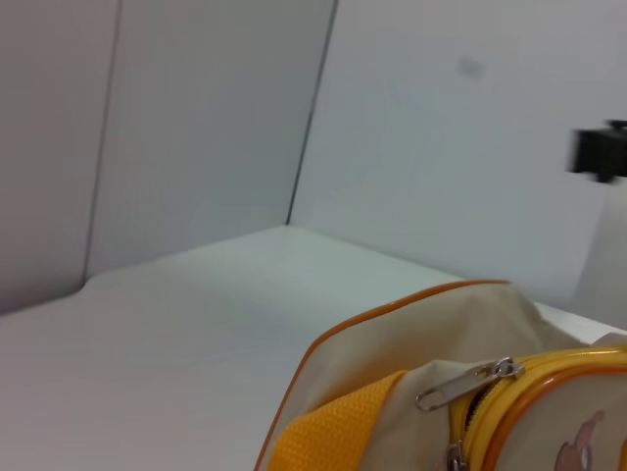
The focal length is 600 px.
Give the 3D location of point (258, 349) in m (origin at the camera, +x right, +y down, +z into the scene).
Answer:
(-0.037, 0.085, 0.454)

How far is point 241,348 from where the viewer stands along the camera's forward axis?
0.448 meters

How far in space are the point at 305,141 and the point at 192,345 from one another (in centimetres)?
46.4

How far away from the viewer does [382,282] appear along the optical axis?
0.688m

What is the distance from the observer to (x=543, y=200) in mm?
735

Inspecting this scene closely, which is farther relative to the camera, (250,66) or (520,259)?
(520,259)

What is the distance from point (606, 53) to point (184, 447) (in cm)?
63.4

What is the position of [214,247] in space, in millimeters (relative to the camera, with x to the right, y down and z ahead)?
(-106, 11, 681)

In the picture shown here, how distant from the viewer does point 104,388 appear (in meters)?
0.360

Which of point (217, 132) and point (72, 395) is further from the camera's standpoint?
point (217, 132)

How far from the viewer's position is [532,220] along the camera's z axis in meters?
0.742

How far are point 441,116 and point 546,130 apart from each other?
126mm

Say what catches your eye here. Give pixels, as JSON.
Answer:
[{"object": "bag", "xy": [421, 325]}, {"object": "zipper", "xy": [505, 369]}]

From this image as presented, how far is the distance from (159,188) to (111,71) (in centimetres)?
13.0

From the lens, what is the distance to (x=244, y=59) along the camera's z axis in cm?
64.2

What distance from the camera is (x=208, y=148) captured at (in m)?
0.630

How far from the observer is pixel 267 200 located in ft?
2.593

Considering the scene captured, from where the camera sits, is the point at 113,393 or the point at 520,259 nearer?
the point at 113,393
